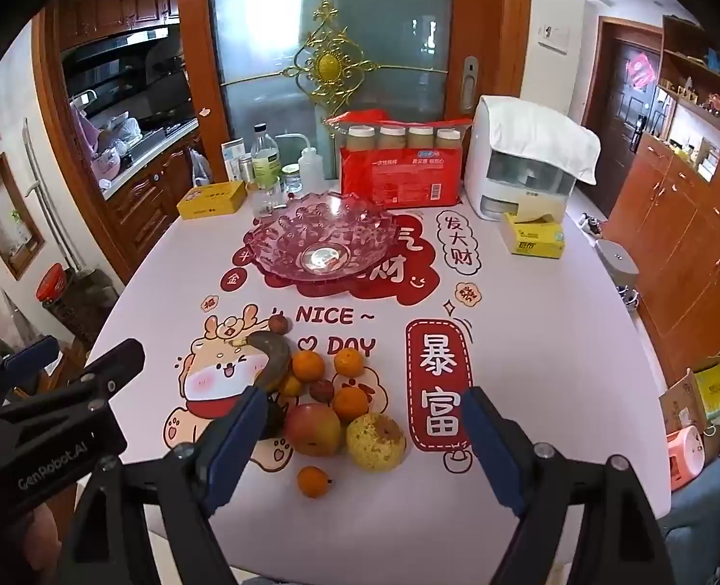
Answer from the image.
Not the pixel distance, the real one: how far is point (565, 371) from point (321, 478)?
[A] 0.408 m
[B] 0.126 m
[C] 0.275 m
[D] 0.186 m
A
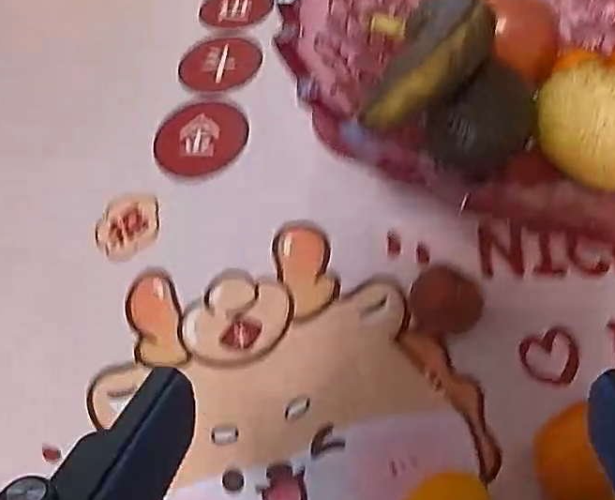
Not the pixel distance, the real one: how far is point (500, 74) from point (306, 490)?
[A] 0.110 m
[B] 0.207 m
B
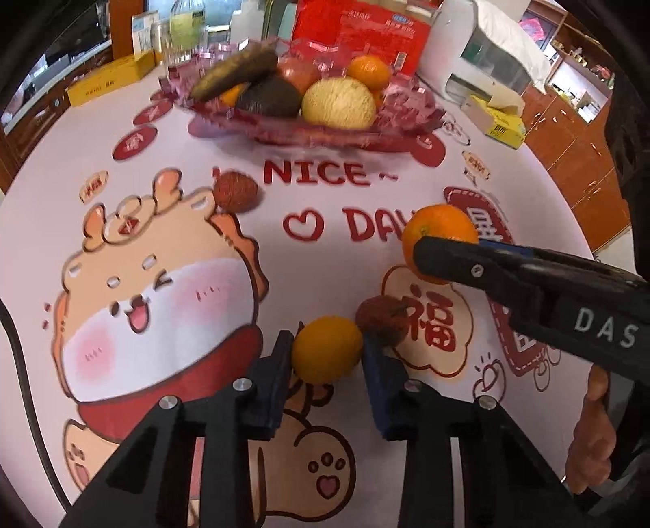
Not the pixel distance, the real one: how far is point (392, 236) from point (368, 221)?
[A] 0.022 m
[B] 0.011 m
A
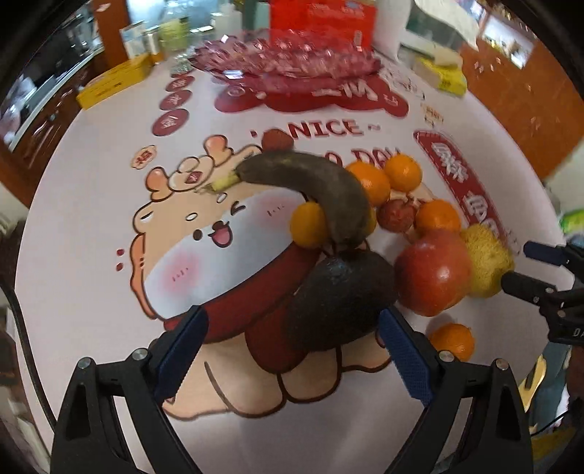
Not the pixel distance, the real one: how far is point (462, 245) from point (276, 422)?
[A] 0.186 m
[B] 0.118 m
A
